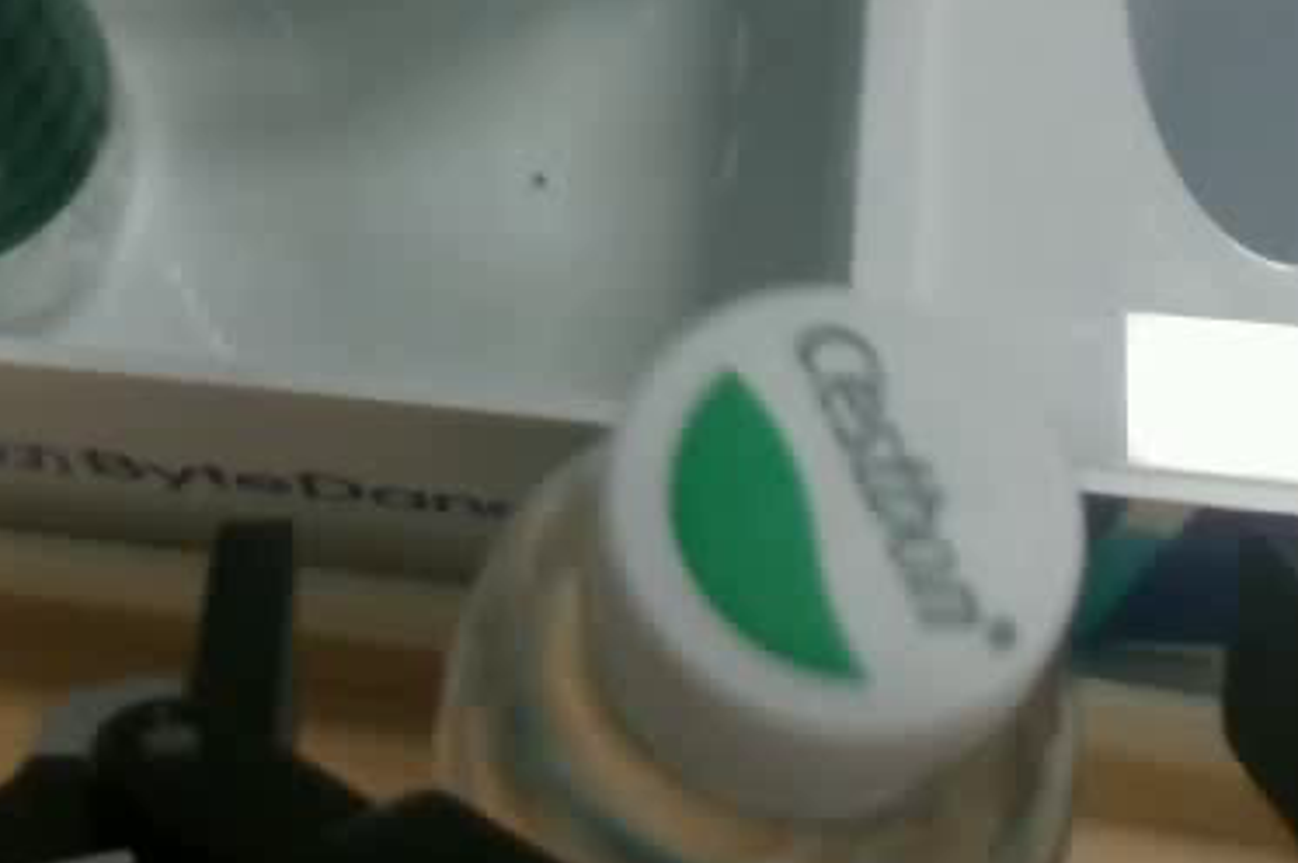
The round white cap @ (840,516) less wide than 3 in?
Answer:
Yep.
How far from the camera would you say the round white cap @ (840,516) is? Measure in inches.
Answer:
6.3 in.
